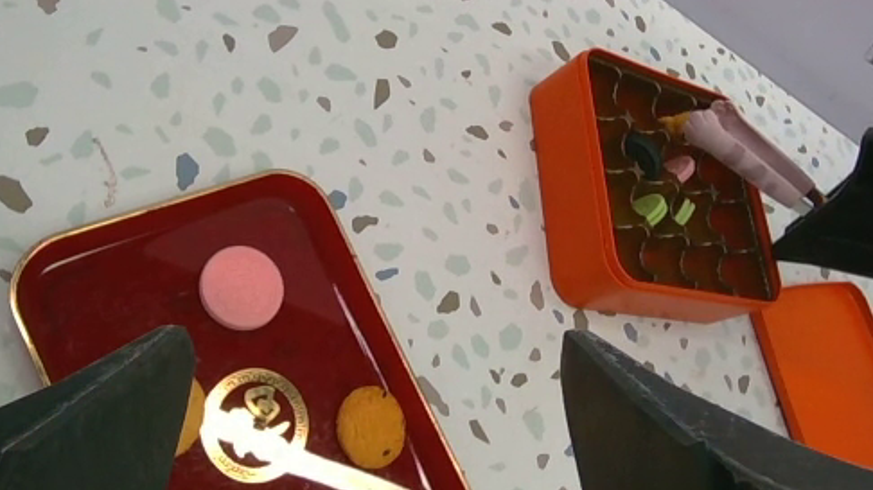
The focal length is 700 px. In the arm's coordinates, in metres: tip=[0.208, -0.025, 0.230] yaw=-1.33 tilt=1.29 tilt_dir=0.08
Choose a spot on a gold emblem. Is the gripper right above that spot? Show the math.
Gold emblem: pixel (255, 413)
Going straight down, the gripper lands at: (158, 446)
Error right in the image ≈ 0.045 m
Error up in the image ≈ 0.019 m
Image right, in the arm's axes = (cos(yaw), sin(yaw)) = (cos(-1.33), sin(-1.33)) = (0.238, -0.971)
Image up, in the arm's axes = (-sin(yaw), cos(yaw)) = (0.971, 0.238)
Move = error right × image right + error up × image up = 0.045 × (0.238, -0.971) + 0.019 × (0.971, 0.238) = (0.029, -0.039) m
New position = tip + move = (0.208, -0.025) + (0.029, -0.039) = (0.237, -0.064) m
Length of the move = √(0.029² + (-0.039)²) = 0.049 m
Lined up (within 0.02 m)? 0.049 ≥ 0.02, so no
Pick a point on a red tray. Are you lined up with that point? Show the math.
Red tray: pixel (115, 279)
Going straight down, the gripper lands at: (158, 446)
Error right in the image ≈ -0.030 m
Error up in the image ≈ 0.077 m
Image right, in the arm's axes = (cos(yaw), sin(yaw)) = (cos(-1.33), sin(-1.33)) = (0.238, -0.971)
Image up, in the arm's axes = (-sin(yaw), cos(yaw)) = (0.971, 0.238)
Move = error right × image right + error up × image up = -0.030 × (0.238, -0.971) + 0.077 × (0.971, 0.238) = (0.068, 0.047) m
New position = tip + move = (0.208, -0.025) + (0.068, 0.047) = (0.276, 0.022) m
Length of the move = √(0.068² + 0.047²) = 0.083 m
Lined up (within 0.02 m)? 0.083 ≥ 0.02, so no
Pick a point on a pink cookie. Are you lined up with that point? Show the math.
Pink cookie: pixel (243, 286)
Going straight down, the gripper lands at: (158, 446)
Error right in the image ≈ 0.030 m
Error up in the image ≈ 0.082 m
Image right, in the arm's axes = (cos(yaw), sin(yaw)) = (cos(-1.33), sin(-1.33)) = (0.238, -0.971)
Image up, in the arm's axes = (-sin(yaw), cos(yaw)) = (0.971, 0.238)
Move = error right × image right + error up × image up = 0.030 × (0.238, -0.971) + 0.082 × (0.971, 0.238) = (0.087, -0.010) m
New position = tip + move = (0.208, -0.025) + (0.087, -0.010) = (0.295, -0.035) m
Length of the move = √(0.087² + (-0.010)²) = 0.088 m
Lined up (within 0.02 m)? 0.088 ≥ 0.02, so no
